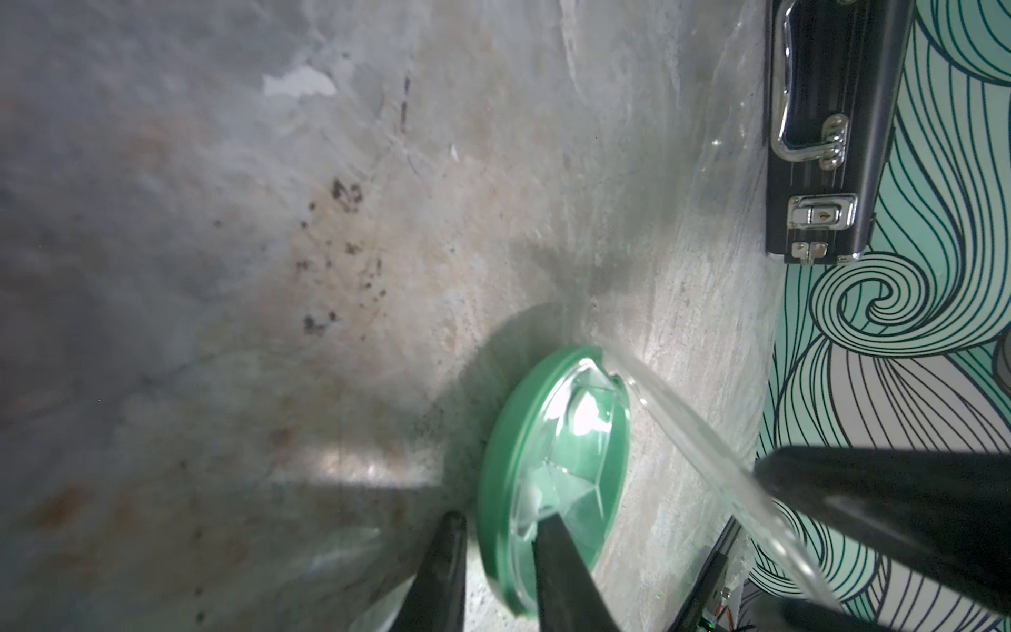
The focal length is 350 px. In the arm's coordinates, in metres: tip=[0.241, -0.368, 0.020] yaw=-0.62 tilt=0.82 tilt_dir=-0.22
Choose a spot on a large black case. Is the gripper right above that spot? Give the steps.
Large black case: pixel (821, 137)
Where the gripper would land: (499, 520)
Gap right in the image: about 0.288 m
Gap up in the image: about 0.140 m
Image right, in the arm's axes = (cos(yaw), sin(yaw)) = (cos(-0.62), sin(-0.62)) = (0.814, -0.581)
Image up, in the arm's axes = (-sin(yaw), cos(yaw)) = (0.581, 0.814)
Move = gap right * image right + gap up * image up = 0.288 * (0.814, -0.581) + 0.140 * (0.581, 0.814) = (0.316, -0.053) m
Goal = tip + move = (0.241, -0.368) + (0.316, -0.053) = (0.557, -0.421) m
Distance to move = sqrt(0.316^2 + (-0.053)^2) = 0.320 m
Lined up (within 0.02 m)? 0.320 >= 0.02, so no
